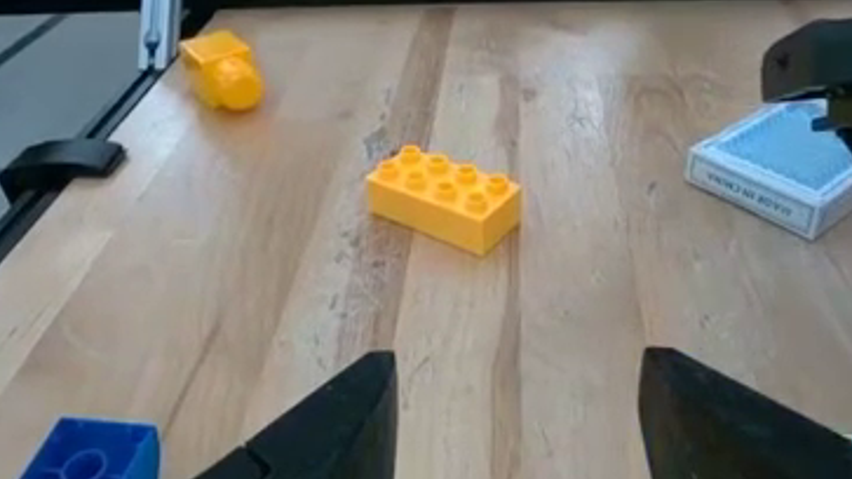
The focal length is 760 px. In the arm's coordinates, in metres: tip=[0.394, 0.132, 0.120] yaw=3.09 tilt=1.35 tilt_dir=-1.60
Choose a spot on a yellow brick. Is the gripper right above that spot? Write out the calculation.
Yellow brick: pixel (451, 200)
Spot straight below the gripper: below the picture
Error right in the picture ≈ -0.015 m
Error up in the picture ≈ 0.199 m
Picture right, in the arm's axes = (cos(yaw), sin(yaw)) = (cos(3.09), sin(3.09)) = (-0.999, 0.052)
Picture up, in the arm's axes = (-sin(yaw), cos(yaw)) = (-0.052, -0.999)
Move = error right × picture right + error up × picture up = -0.015 × (-0.999, 0.052) + 0.199 × (-0.052, -0.999) = (0.005, -0.200) m
Target = tip + move = (0.394, 0.132) + (0.005, -0.200) = (0.399, -0.068) m
Length of the move = √(0.005² + (-0.200)²) = 0.200 m
Lined up (within 0.02 m)? 0.200 ≥ 0.02, so no
